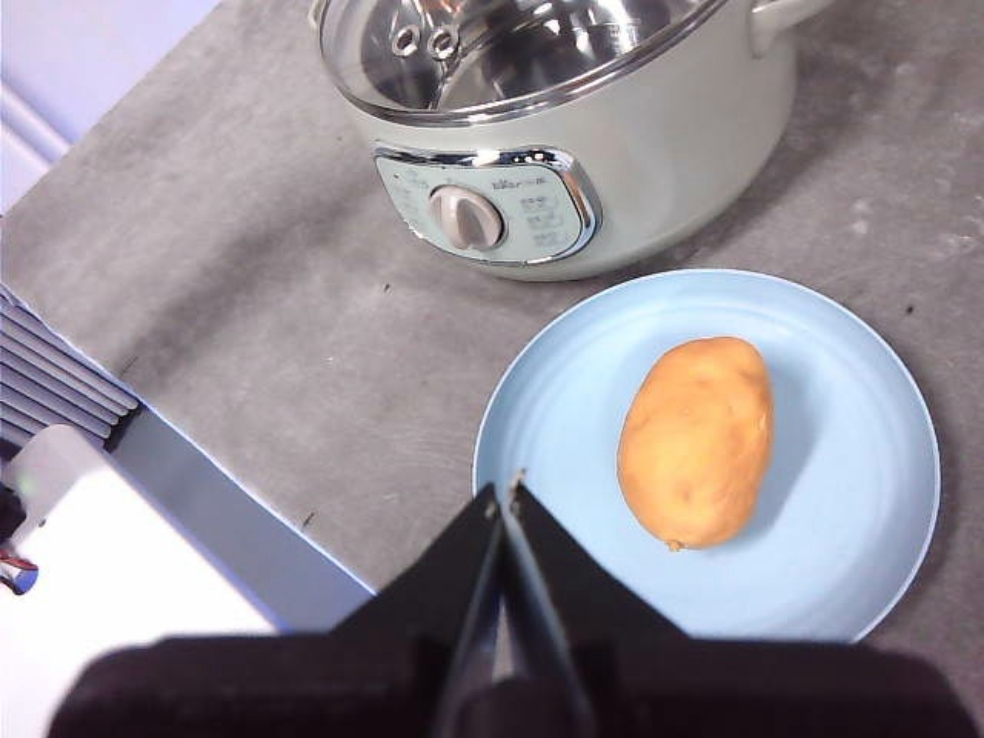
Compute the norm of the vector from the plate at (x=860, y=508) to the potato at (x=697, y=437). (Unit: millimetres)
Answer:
82 millimetres
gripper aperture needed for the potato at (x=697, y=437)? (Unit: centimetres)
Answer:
6.2 centimetres
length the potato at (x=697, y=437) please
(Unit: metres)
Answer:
0.090 metres
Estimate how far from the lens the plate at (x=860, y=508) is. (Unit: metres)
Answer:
0.294 metres
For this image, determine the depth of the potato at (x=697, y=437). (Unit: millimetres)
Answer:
276 millimetres
